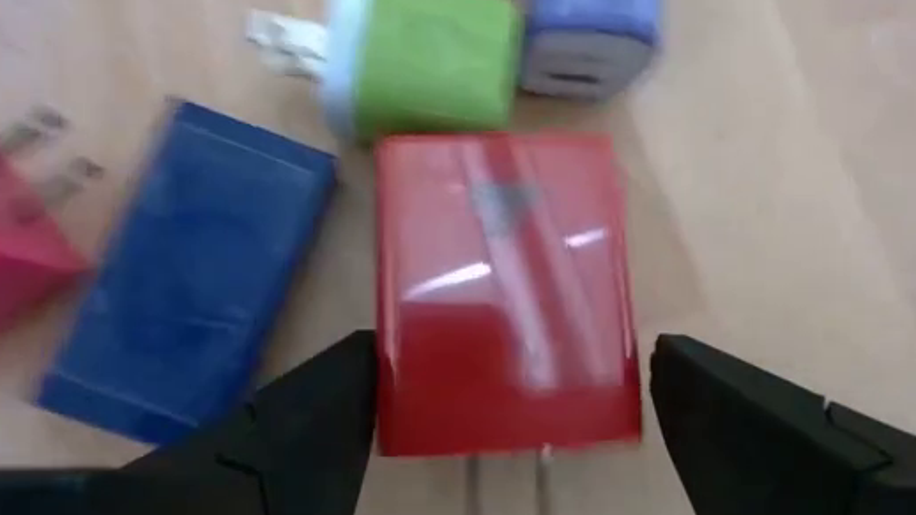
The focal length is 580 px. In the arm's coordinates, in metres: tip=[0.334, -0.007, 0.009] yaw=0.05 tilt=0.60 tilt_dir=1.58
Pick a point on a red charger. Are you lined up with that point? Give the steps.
Red charger: pixel (506, 287)
Spot straight below the gripper: (513, 351)
Offset right in the picture ≈ -0.004 m
Offset up in the picture ≈ 0.009 m
Picture right, in the arm's axes = (cos(yaw), sin(yaw)) = (cos(0.05), sin(0.05)) = (0.999, 0.050)
Picture up, in the arm's axes = (-sin(yaw), cos(yaw)) = (-0.050, 0.999)
Move = offset right × picture right + offset up × picture up = -0.004 × (0.999, 0.050) + 0.009 × (-0.050, 0.999) = (-0.004, 0.009) m
Target = tip + move = (0.334, -0.007) + (-0.004, 0.009) = (0.330, 0.002) m
Length of the move = √((-0.004)² + 0.009²) = 0.010 m
Lined up (within 0.02 m)? 0.010 < 0.02, so yes
